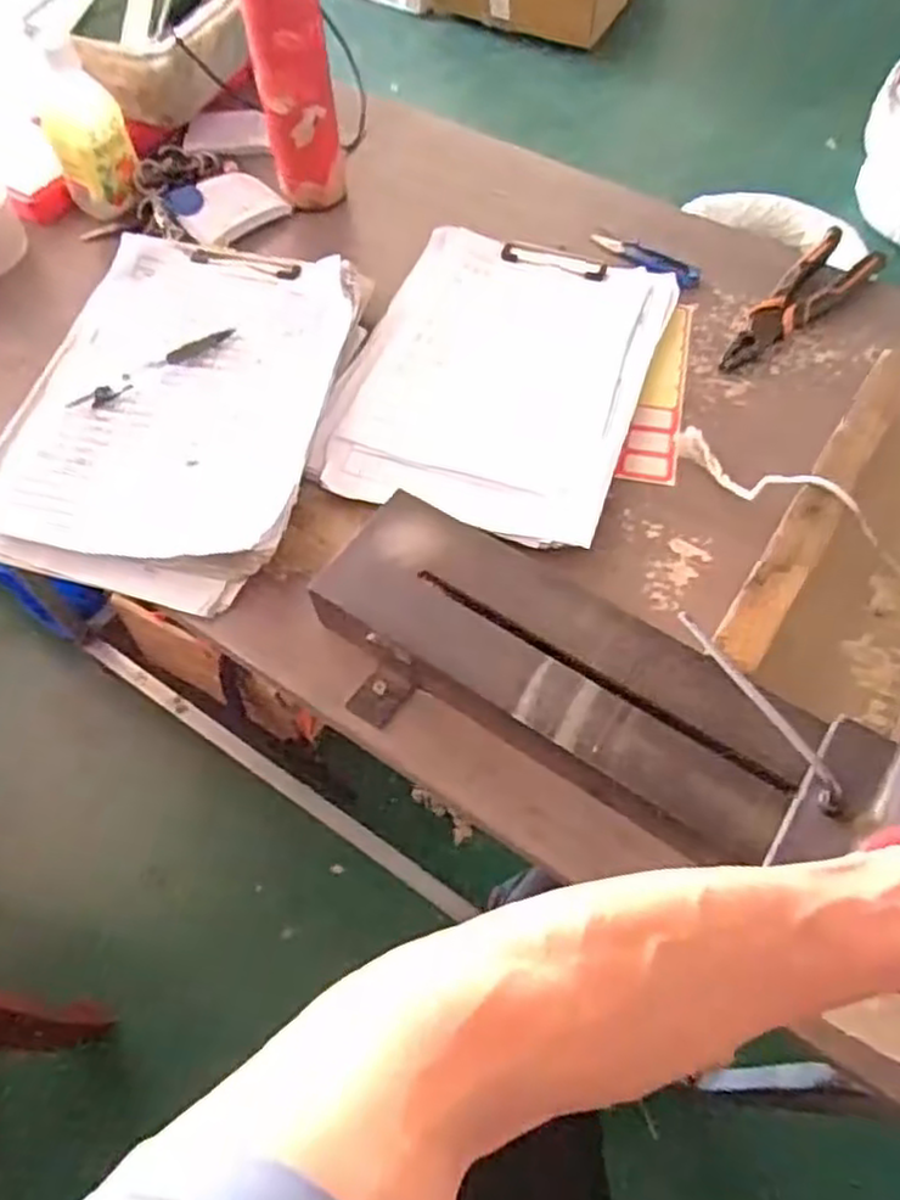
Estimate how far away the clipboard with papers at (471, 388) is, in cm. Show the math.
Edge pixels: (339, 378), (621, 453)
Real size parallel to the image plane ≈ 23.9 cm
Size in pixels = √((621 − 339)² + (453 − 378)²) = 292 px
Focal length ≈ 840 px
Distance from the camera = focal length × real size / size in pixels = 840 × 23.9 / 292 = 68.8 cm
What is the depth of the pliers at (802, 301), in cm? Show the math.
Edge pixels: (719, 369), (885, 255)
Real size parallel to the image plane ≈ 17.3 cm
Size in pixels = √((885 − 719)² + (369 − 255)²) = 201 px
Distance from the camera = focal length × real size / size in pixels = 840 × 17.3 / 201 = 72.3 cm
